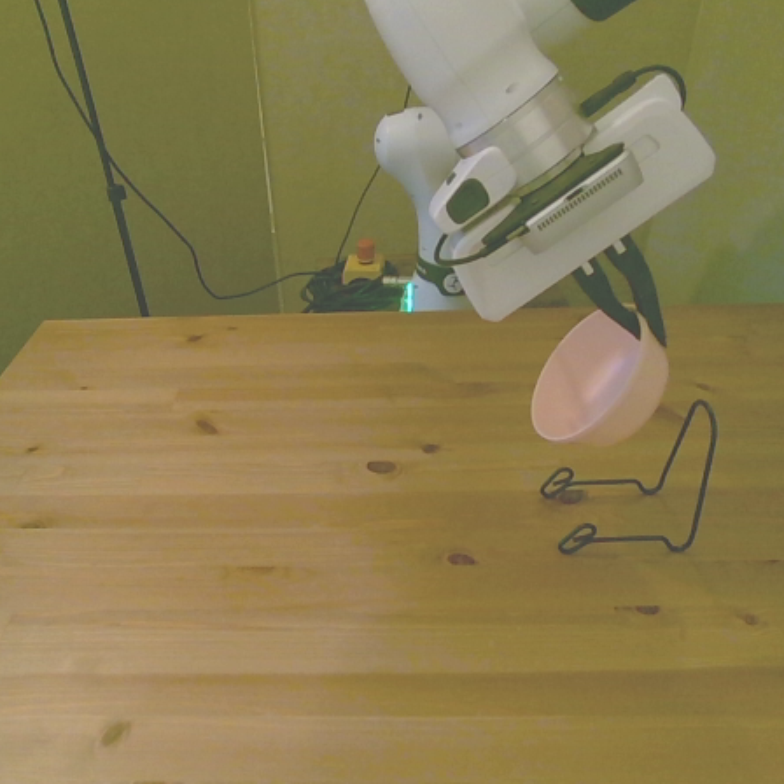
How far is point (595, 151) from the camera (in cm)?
48.5
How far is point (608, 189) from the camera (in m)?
0.494
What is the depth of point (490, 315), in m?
0.533
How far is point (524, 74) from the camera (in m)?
0.453
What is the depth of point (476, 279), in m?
0.522
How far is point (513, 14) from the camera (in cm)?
44.8
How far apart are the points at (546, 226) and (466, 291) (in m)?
0.074
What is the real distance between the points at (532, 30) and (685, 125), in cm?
12.7
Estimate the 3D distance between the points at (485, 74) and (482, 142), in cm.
4.3
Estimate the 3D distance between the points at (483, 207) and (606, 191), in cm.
9.0
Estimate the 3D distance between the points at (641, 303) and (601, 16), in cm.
21.0
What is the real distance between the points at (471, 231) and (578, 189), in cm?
8.1
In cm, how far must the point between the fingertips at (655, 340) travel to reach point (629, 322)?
3.4
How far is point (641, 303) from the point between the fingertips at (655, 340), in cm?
4.0
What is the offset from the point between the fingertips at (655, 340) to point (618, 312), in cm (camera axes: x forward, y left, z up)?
-1.8, 3.6, 2.1
